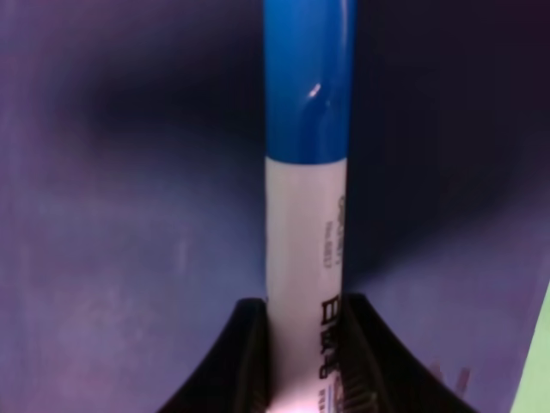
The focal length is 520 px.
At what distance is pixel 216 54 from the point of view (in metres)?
0.121

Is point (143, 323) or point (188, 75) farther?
point (143, 323)

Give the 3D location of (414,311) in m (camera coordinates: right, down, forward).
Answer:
(0.039, 0.030, 0.145)

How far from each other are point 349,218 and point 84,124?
0.070 metres

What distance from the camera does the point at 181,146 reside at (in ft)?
0.423

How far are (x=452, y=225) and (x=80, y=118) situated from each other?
0.097m

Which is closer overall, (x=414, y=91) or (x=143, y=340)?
(x=414, y=91)

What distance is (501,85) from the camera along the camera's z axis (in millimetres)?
123

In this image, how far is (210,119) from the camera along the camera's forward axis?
0.414 feet

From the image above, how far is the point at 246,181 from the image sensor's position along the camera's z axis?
0.132 m

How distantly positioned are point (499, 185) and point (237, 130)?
0.219 ft

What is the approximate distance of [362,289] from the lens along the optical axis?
0.142 metres

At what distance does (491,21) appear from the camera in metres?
0.119

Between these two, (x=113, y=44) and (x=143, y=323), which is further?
(x=143, y=323)

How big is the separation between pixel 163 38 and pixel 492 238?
96 mm

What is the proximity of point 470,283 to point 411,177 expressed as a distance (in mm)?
35

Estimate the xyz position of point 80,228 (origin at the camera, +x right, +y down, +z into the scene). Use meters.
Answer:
(-0.050, 0.006, 0.137)

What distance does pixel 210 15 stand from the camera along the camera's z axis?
0.386 ft

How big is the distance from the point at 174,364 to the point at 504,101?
0.112 meters

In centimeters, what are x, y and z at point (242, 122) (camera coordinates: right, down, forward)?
(-0.8, -2.0, 12.6)

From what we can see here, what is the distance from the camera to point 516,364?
15.2 centimetres
